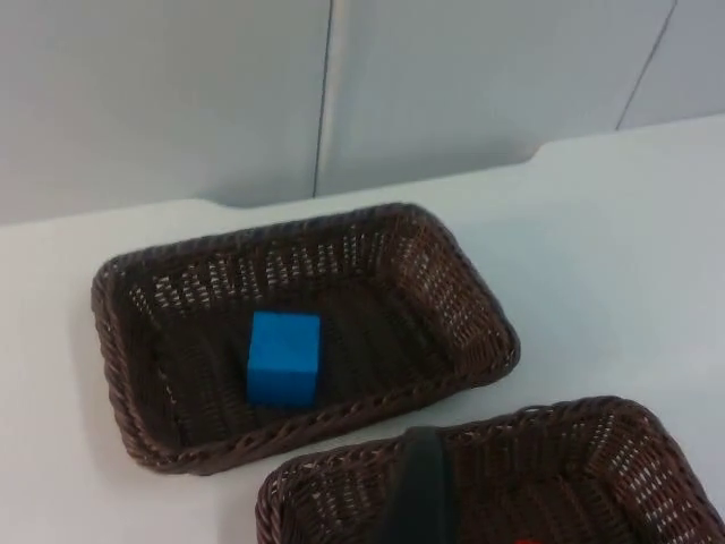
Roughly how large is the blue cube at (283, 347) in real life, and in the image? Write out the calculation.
Real size ≈ 6.8 cm
Opposite edges: (280, 404), (286, 313)
Size in the image = √((286 - 280)² + (404 - 313)²) = 91 px
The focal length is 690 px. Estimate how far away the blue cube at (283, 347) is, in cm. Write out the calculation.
Depth = focal length · real size / size in the image = 690 · 6.8 / 91 = 51.6 cm
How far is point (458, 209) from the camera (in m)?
0.74
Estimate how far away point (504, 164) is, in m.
0.85
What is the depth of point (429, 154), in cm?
78.3
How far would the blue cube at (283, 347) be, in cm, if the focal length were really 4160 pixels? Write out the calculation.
Depth = focal length · real size / size in the image = 4160 · 6.8 / 91 = 310.9 cm
